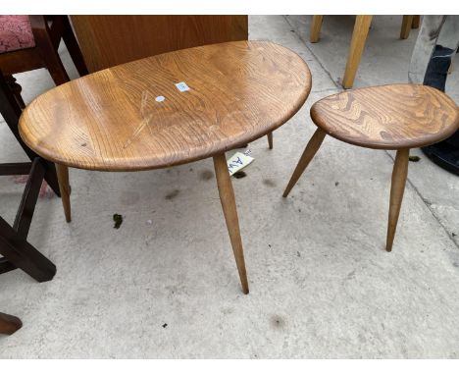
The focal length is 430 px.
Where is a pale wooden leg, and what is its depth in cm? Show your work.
Location: (230, 215)
Endpoints: (218, 155), (246, 294)
Size in pixels = sqrt((246 - 218)^2 + (294 - 155)^2) = 142 px
Real size ≈ 28.9 cm
Depth = focal length * real size / size in pixels = 430 * 28.9 / 142 = 87.5 cm
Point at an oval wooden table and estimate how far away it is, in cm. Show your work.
Location: (171, 114)
Endpoints: (24, 139), (310, 88)
Size in pixels = sqrt((310 - 24)^2 + (139 - 88)^2) = 291 px
Real size ≈ 59.0 cm
Depth = focal length * real size / size in pixels = 430 * 59.0 / 291 = 87.2 cm
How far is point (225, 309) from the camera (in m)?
0.986
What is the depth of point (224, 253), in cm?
108.6
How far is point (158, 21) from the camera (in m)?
1.126
